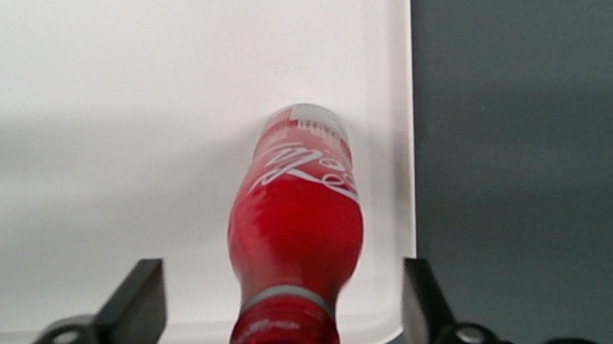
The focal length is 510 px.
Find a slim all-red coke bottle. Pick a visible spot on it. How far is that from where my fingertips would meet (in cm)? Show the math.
Where the fingertips would meet: at (277, 277), depth ≈ 15.5 cm
Slim all-red coke bottle: at (291, 234), depth ≈ 16.4 cm
Ahead = object depth − fingertip depth = 16.4 − 15.5 = 0.9 cm
Right of the fingertips ≈ 0.4 cm
Down from the fingertips ≈ -1.1 cm
Straight-line distance = √(ahead² + right² + down²) = √(0.9² + 0.4² + (-1.1)²) = 1.5 cm
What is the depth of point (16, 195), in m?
0.302
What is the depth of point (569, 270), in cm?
31.9
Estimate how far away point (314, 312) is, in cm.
13.5
